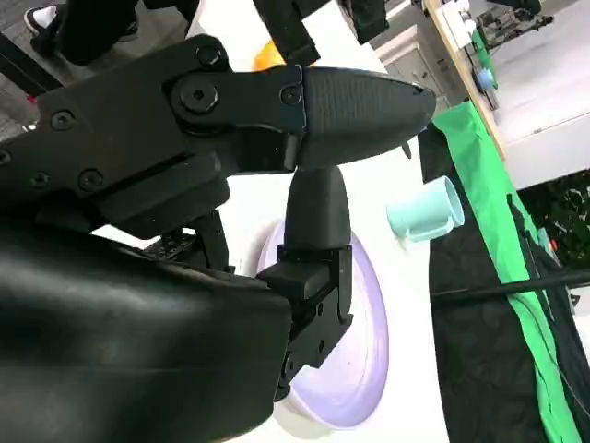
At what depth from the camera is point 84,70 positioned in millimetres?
892

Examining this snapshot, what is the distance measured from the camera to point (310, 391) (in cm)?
25.5

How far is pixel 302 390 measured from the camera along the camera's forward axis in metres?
0.248

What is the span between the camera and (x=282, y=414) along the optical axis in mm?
238

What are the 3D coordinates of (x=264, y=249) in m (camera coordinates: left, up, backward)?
(0.022, -0.018, -0.264)

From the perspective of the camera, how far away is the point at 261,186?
0.300m

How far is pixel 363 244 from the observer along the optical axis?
40.3 cm

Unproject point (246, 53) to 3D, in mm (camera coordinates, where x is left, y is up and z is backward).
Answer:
(48, 169, -355)

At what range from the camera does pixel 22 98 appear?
0.760 metres

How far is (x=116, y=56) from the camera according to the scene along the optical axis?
96.9 centimetres

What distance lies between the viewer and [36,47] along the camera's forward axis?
2.655 feet

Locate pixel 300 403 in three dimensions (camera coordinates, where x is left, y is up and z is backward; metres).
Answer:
(-0.003, -0.112, -0.225)
